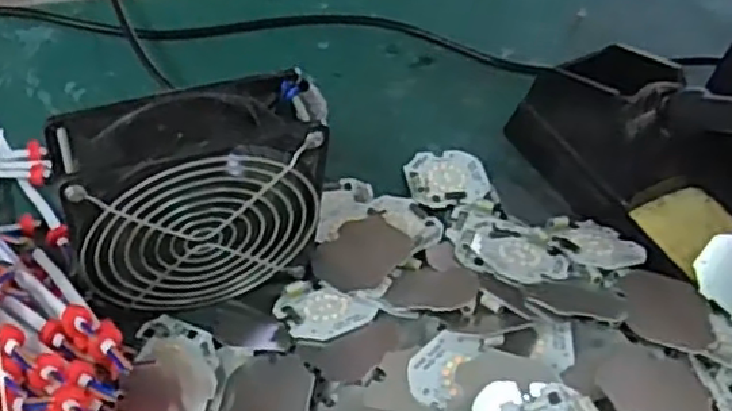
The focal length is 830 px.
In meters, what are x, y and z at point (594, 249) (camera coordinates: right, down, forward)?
(0.120, 0.023, 0.457)

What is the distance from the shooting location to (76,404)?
0.999 feet

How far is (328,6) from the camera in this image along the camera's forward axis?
0.598 metres

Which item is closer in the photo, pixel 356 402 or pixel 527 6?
pixel 356 402

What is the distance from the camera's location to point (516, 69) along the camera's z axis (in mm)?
574

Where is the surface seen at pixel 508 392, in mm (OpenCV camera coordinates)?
(60, 80, 365)

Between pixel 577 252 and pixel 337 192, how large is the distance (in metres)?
0.136

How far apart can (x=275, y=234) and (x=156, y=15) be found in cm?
24.5

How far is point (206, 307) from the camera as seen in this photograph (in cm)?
42.5

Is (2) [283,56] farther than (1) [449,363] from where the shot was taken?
Yes

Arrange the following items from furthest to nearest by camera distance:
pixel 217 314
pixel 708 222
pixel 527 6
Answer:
pixel 527 6 > pixel 708 222 > pixel 217 314

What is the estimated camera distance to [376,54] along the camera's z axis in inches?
22.50

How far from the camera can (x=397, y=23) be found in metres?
0.593

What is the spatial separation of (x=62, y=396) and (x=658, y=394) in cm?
25.8

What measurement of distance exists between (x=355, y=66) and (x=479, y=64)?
8.4 centimetres

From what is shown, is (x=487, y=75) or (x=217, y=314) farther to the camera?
(x=487, y=75)

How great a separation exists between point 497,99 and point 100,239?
0.291 meters

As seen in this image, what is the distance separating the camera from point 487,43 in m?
0.591

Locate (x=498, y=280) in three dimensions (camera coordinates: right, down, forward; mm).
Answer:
(65, 37, 423)

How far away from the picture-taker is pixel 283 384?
0.386 metres

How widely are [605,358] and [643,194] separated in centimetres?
11.8

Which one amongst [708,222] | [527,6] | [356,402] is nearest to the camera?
[356,402]

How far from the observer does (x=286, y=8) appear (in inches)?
23.22
